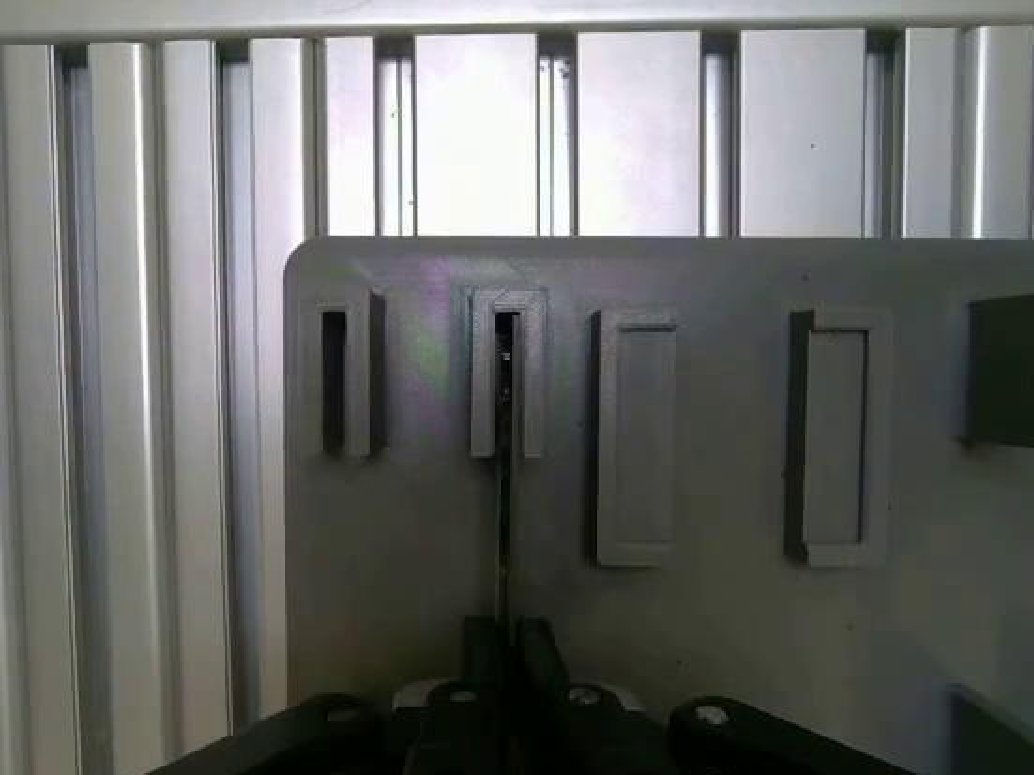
Numbering them 1 and 2 from the right in this photo, which gets number 1, the grey holder block at pixel [839, 372] or the narrow slotted block at pixel [635, 340]?

The grey holder block.

Suppose the grey holder block at pixel [839, 372] leans over sideways onto the narrow slotted block at pixel [635, 340]. Which side of the grey holder block at pixel [839, 372] should be propped, left or right, camera's view?

Left.

